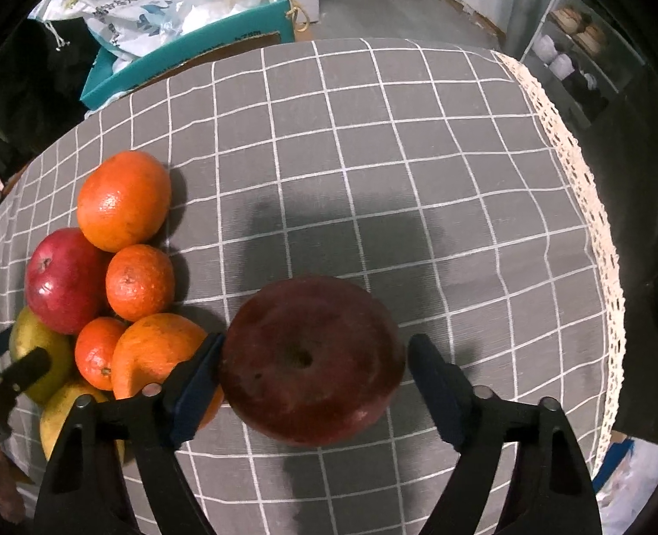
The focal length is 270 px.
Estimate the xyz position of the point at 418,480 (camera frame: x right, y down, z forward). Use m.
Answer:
(0.054, 0.125, 0.113)

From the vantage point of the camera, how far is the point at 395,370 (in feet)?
0.28

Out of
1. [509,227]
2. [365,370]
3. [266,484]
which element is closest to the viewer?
[365,370]

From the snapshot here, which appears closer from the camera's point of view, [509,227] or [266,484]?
[266,484]

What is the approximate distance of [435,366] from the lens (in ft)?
0.28

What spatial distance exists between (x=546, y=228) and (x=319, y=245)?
148mm

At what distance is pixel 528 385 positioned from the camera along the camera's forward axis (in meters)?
0.12

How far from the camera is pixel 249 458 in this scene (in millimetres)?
120

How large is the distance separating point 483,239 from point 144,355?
186mm

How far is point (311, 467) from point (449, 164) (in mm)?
202

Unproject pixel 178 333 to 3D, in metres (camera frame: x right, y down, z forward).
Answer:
(-0.068, 0.030, 0.104)

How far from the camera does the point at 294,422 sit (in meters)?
0.08

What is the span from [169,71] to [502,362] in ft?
1.63

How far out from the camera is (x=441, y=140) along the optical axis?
0.15 m

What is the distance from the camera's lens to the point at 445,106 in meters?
0.15

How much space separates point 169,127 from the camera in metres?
0.16

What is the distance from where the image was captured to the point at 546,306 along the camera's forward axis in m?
0.12

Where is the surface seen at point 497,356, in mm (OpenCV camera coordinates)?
(99, 52, 127)

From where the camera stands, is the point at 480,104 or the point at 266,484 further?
the point at 480,104

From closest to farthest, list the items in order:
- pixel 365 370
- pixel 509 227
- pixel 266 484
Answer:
pixel 365 370, pixel 266 484, pixel 509 227

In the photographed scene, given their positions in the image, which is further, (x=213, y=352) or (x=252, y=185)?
(x=252, y=185)

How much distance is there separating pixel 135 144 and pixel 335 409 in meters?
0.23
